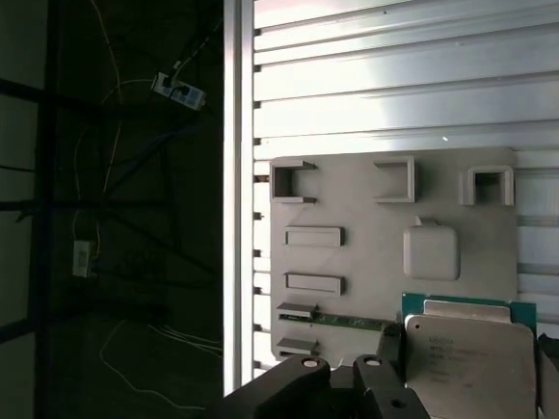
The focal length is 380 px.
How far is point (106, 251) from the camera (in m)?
1.493
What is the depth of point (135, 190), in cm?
142.5
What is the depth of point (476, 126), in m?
0.283
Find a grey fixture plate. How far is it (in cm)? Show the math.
Location: (345, 183)
Edges: (272, 262), (516, 252)
Apparent size = sqrt((516 - 272)^2 + (262 - 252)^2) = 244 px
True size: about 18.5 cm
Depth = focal length * true size / apparent size = 380 * 18.5 / 244 = 28.8 cm
